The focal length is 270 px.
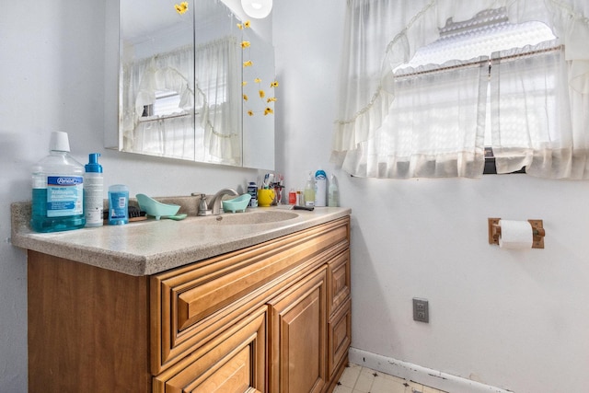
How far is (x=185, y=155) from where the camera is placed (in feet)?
3.66

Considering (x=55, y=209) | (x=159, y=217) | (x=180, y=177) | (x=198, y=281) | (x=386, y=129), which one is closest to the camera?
(x=198, y=281)

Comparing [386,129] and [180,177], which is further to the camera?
[386,129]

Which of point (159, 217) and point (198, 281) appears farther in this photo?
point (159, 217)

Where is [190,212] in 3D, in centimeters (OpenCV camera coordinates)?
(-44, 7, 114)

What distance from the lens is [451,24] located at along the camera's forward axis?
1.24 metres

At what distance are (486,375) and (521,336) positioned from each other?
247 mm

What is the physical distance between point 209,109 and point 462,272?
1.41 meters

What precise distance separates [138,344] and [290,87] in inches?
61.7

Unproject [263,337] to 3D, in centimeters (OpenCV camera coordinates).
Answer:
(-8, 39, 74)

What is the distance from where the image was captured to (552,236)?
3.70 feet

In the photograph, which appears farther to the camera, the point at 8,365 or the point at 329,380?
the point at 329,380

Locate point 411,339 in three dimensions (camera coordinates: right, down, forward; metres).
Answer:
(0.60, 0.73, 1.38)

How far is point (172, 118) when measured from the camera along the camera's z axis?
1058 mm

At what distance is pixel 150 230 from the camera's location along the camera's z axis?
2.47 feet

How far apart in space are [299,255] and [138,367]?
0.56 meters

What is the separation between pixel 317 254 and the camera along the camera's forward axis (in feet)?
3.62

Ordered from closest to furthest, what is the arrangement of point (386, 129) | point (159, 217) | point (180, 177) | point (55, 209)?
point (55, 209) < point (159, 217) < point (180, 177) < point (386, 129)

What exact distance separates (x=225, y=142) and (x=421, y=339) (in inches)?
55.1

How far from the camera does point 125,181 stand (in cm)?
93

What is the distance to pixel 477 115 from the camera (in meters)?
1.18

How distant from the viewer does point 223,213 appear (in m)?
1.24

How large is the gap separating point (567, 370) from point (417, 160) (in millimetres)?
1067
